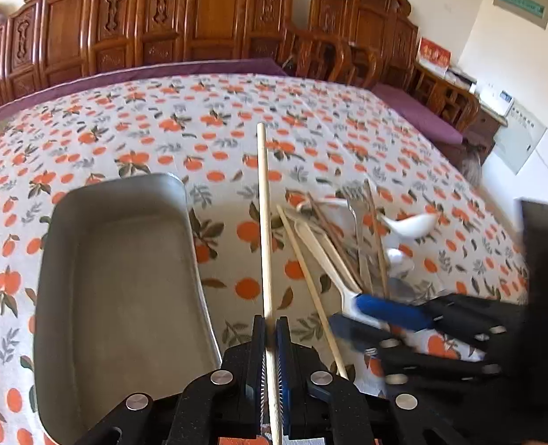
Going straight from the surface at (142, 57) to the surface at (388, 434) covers 54in.
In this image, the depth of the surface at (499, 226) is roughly 16in.
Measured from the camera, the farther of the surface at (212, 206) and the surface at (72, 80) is the surface at (72, 80).
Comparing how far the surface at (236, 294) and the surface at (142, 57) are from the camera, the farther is the surface at (142, 57).
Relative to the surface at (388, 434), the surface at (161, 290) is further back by 6in.
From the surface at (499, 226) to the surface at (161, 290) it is 23in.
